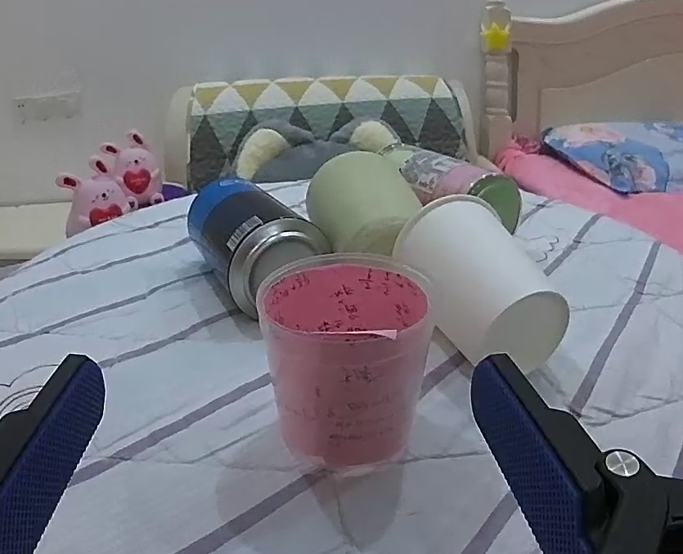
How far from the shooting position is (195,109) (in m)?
1.120

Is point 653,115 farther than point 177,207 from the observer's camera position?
Yes

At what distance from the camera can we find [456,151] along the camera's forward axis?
1.142m

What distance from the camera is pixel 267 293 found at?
182 millimetres

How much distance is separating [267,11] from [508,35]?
634 millimetres

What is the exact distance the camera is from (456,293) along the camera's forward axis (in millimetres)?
236

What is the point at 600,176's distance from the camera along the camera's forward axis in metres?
1.035

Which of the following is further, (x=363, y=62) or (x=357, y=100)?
(x=363, y=62)

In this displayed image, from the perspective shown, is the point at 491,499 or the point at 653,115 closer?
the point at 491,499

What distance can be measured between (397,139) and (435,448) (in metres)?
0.967

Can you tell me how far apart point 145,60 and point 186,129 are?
0.966 ft

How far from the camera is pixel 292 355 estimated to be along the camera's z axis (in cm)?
16.2

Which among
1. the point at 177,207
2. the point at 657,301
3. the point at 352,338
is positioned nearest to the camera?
the point at 352,338

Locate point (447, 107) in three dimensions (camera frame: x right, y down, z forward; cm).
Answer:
(26.1, -40.1, 115.1)

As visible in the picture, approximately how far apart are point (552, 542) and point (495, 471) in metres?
0.113

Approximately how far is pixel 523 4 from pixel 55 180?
1472 mm

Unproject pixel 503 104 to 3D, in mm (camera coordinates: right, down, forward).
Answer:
(452, -457, 1272)

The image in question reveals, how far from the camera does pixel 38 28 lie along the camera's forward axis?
111.8cm

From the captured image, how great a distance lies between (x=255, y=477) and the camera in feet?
0.591

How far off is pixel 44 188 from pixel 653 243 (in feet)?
5.086

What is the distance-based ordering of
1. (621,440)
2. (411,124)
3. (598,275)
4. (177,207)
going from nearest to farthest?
(621,440)
(598,275)
(177,207)
(411,124)

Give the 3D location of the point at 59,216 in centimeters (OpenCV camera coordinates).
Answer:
(-78.9, -15.5, 125.3)

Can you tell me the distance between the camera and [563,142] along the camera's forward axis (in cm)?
118.4
